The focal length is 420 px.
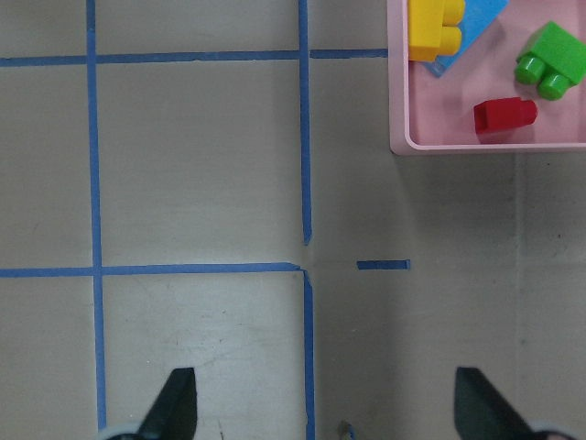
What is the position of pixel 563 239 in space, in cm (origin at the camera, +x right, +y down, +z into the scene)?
(30.5, 2.0, 48.3)

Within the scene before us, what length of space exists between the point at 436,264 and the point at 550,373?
7.18 inches

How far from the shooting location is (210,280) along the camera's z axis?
0.487 metres

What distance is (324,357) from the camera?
48.7 centimetres

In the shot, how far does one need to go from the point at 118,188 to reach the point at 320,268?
0.812 ft

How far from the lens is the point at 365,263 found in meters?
0.485

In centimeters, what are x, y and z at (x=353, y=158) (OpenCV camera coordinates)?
(6.6, -7.2, 48.2)

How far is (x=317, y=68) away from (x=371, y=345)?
0.321m

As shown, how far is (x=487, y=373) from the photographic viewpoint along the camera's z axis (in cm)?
48.6

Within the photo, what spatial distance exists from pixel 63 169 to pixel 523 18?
0.548 m

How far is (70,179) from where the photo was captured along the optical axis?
0.486 metres

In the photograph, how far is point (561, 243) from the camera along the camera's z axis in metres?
0.483

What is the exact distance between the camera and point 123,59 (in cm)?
48.2

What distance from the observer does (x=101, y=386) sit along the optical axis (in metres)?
0.490
